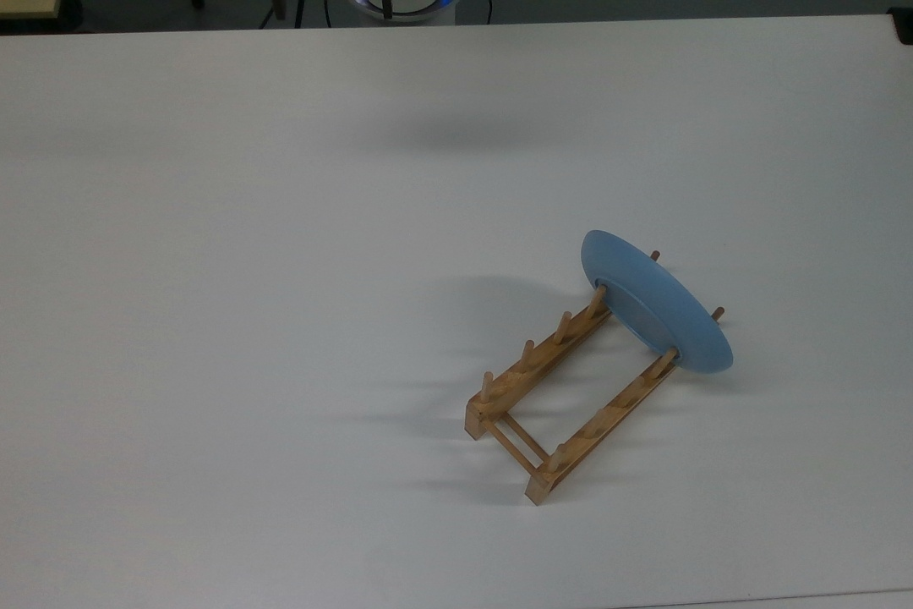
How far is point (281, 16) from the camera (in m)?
0.650
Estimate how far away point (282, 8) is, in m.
0.652
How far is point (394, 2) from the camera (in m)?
0.644
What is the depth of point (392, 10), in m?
0.652
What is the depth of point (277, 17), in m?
0.650
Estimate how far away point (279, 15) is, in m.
0.648
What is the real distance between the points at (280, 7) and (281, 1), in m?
0.009
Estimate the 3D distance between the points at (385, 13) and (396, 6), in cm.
1.0
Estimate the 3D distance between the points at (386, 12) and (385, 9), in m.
0.003
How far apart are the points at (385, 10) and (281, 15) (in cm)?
9.1
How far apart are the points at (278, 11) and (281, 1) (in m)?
0.009
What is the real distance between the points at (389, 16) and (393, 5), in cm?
1.0
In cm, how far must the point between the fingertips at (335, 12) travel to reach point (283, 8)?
4.4
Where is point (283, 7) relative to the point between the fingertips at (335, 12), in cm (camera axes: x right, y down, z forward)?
-4.3, -0.2, -0.7
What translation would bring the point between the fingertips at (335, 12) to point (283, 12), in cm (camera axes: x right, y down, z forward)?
-4.3, 0.3, -0.7
